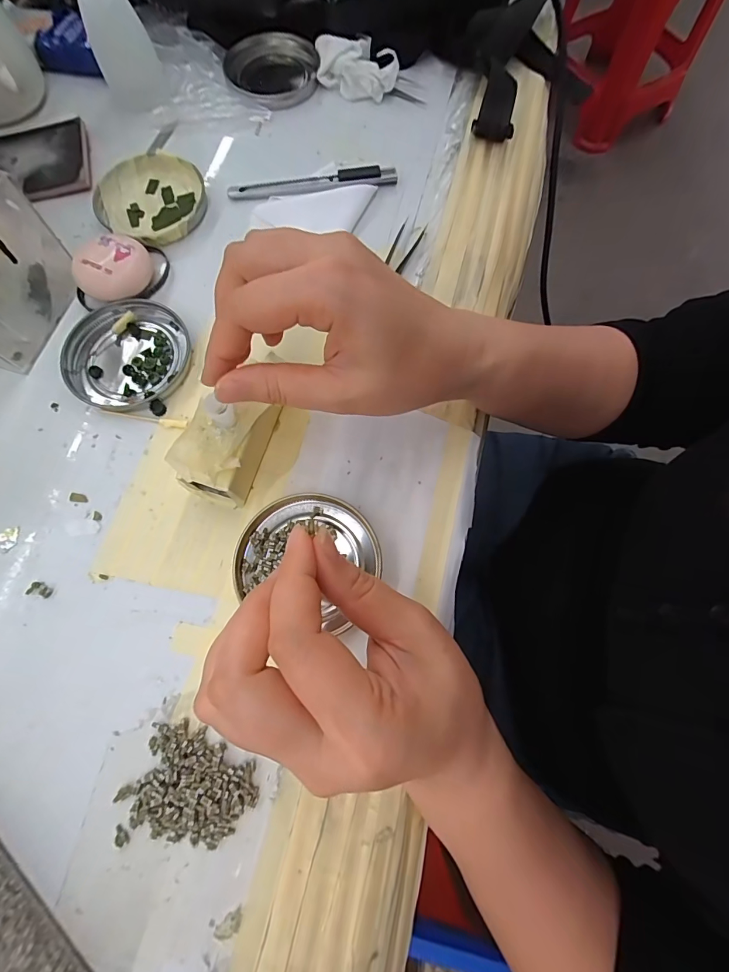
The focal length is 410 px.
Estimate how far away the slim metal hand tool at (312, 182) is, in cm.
30.6
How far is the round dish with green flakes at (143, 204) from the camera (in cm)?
30.2
